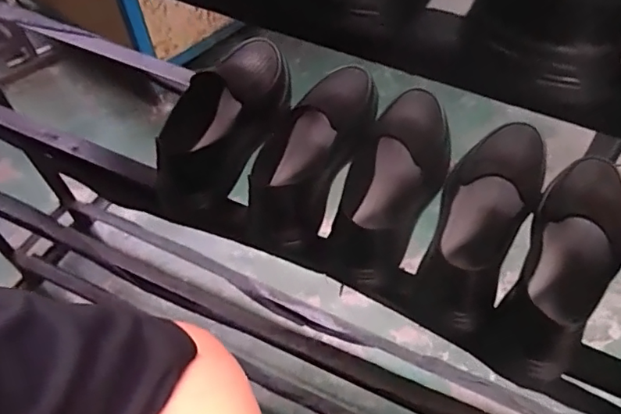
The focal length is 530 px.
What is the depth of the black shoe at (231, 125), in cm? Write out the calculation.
Opposite edges: (271, 41), (165, 201)
True size across the view ≈ 22.7 cm
Size in pixels = √((271 - 165)² + (201 - 41)²) = 192 px
Depth = focal length × true size / size in pixels = 530 × 22.7 / 192 = 62.7 cm
